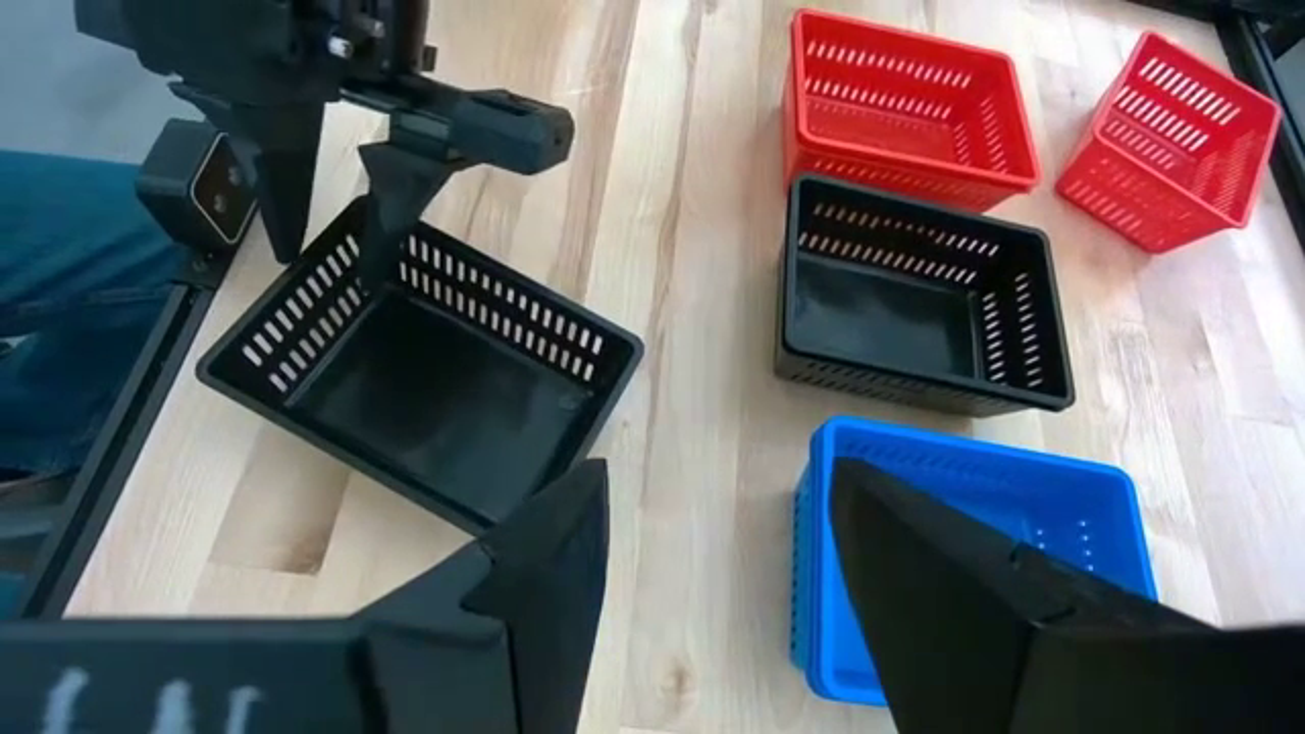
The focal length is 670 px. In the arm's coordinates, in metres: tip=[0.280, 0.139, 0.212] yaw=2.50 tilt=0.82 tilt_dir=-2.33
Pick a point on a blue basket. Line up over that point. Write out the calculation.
Blue basket: at (1057, 500)
Going straight down, the gripper lands at: (624, 621)
Gap right in the picture ≈ 0.213 m
Gap up in the picture ≈ 0.057 m
Picture right, in the arm's axes = (cos(yaw), sin(yaw)) = (cos(2.50), sin(2.50)) = (-0.801, 0.598)
Picture up, in the arm's axes = (-sin(yaw), cos(yaw)) = (-0.598, -0.801)
Move = gap right × picture right + gap up × picture up = 0.213 × (-0.801, 0.598) + 0.057 × (-0.598, -0.801) = (-0.205, 0.082) m
Goal = tip + move = (0.280, 0.139) + (-0.205, 0.082) = (0.075, 0.221) m
Length of the move = √((-0.205)² + 0.082²) = 0.221 m
Already lined up (within 0.02 m)? 0.221 ≥ 0.02, so no
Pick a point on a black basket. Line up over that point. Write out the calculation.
Black basket: at (922, 325)
Going straight down, the gripper lands at: (624, 621)
Gap right in the picture ≈ 0.178 m
Gap up in the picture ≈ 0.173 m
Picture right, in the arm's axes = (cos(yaw), sin(yaw)) = (cos(2.50), sin(2.50)) = (-0.801, 0.598)
Picture up, in the arm's axes = (-sin(yaw), cos(yaw)) = (-0.598, -0.801)
Move = gap right × picture right + gap up × picture up = 0.178 × (-0.801, 0.598) + 0.173 × (-0.598, -0.801) = (-0.246, -0.032) m
Goal = tip + move = (0.280, 0.139) + (-0.246, -0.032) = (0.034, 0.107) m
Length of the move = √((-0.246)² + (-0.032)²) = 0.248 m
Already lined up (within 0.02 m)? 0.248 ≥ 0.02, so no
